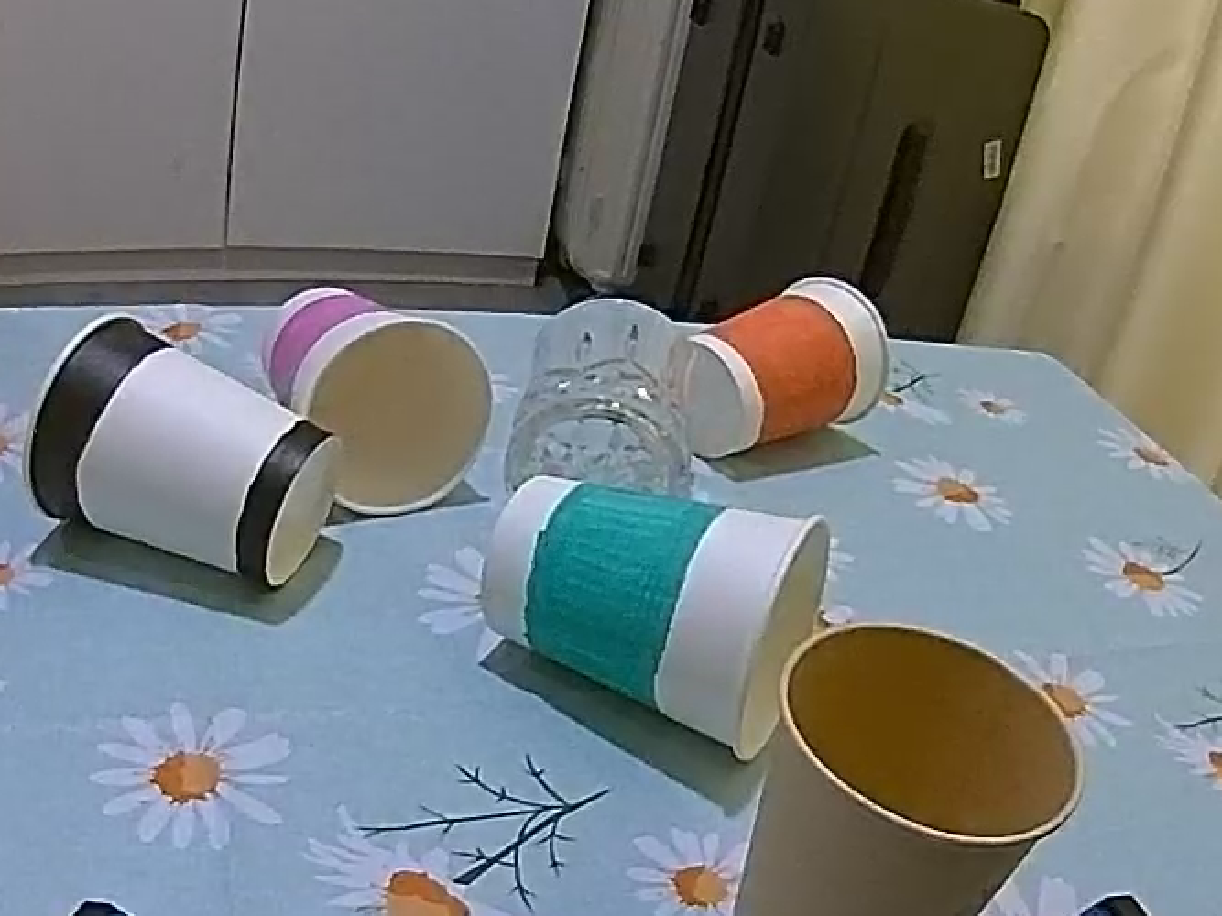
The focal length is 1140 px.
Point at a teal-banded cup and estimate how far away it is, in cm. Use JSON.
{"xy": [675, 601], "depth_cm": 31.6}
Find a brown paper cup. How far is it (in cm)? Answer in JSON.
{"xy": [918, 775], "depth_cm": 27.3}
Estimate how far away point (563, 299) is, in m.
1.72
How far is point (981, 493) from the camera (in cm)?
53.2
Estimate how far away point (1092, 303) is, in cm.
126.1
